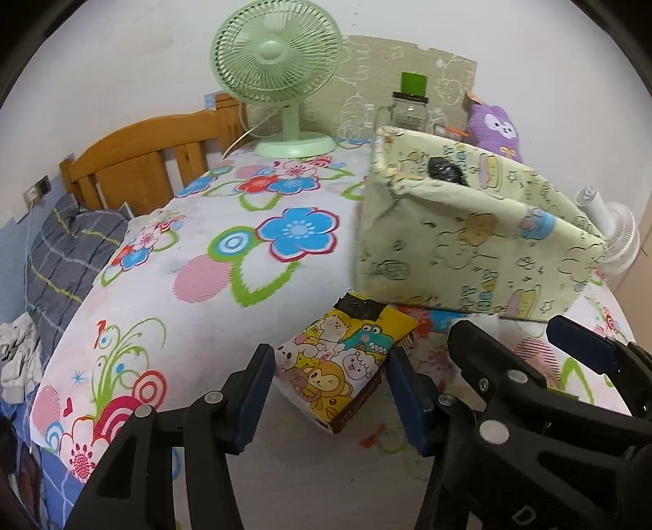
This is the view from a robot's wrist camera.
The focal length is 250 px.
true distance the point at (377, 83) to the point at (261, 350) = 61.6 centimeters
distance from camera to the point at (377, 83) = 43.8 centimeters
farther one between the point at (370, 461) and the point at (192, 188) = the point at (192, 188)
